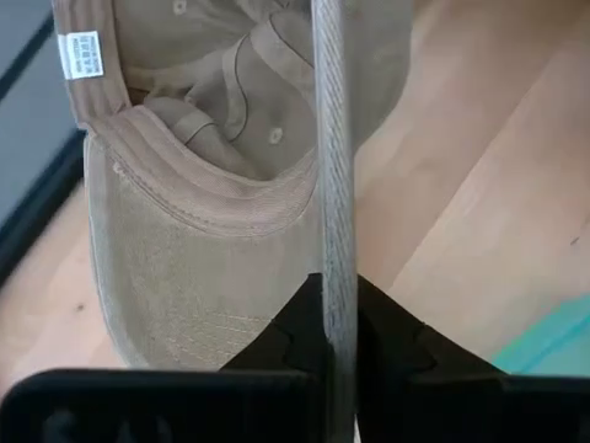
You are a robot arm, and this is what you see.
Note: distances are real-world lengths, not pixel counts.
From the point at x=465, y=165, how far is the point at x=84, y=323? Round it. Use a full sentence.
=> The real-world distance between the point at x=465, y=165 and the point at x=84, y=323 is approximately 0.29 m.
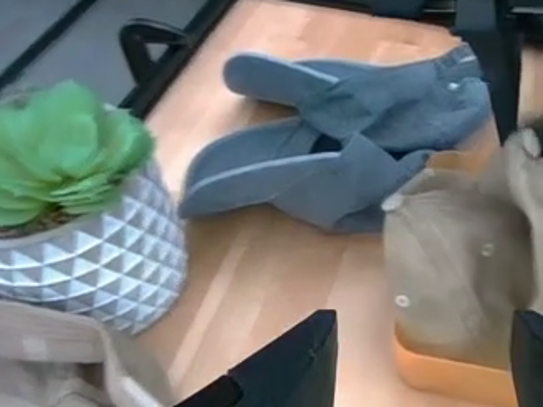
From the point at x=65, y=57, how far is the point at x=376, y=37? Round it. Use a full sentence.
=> The real-world distance between the point at x=65, y=57 and the point at x=376, y=37 is approximately 1.80 m.
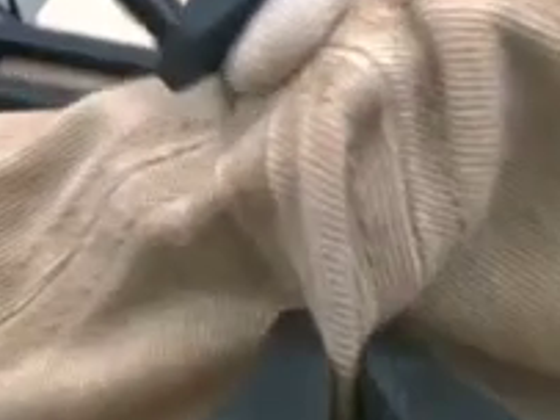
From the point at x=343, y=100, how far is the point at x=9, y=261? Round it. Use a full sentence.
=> The real-world distance between the point at x=343, y=100 and the point at x=9, y=261 is approximately 0.05 m.
